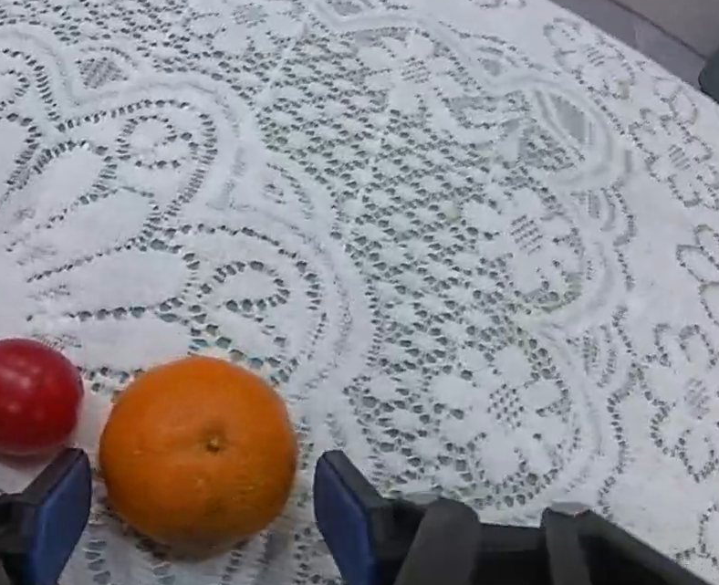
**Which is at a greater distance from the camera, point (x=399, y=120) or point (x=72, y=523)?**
point (x=399, y=120)

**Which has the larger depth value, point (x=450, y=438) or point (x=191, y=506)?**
point (x=450, y=438)

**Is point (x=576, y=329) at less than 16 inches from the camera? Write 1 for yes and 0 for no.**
1

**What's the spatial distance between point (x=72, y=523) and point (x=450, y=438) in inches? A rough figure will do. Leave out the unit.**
5

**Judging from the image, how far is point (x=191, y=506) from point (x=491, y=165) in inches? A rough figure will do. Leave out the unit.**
7

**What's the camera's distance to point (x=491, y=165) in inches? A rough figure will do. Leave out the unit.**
11

